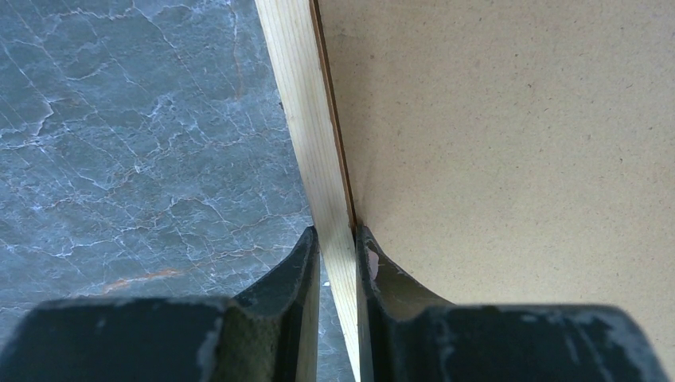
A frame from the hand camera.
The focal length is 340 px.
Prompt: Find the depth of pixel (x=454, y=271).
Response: 0.172 m

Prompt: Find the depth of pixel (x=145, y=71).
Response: 0.125 m

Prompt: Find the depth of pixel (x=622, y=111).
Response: 0.122 m

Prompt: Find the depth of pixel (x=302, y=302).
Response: 0.073 m

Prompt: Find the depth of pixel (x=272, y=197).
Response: 0.154 m

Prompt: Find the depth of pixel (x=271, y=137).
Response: 0.138 m

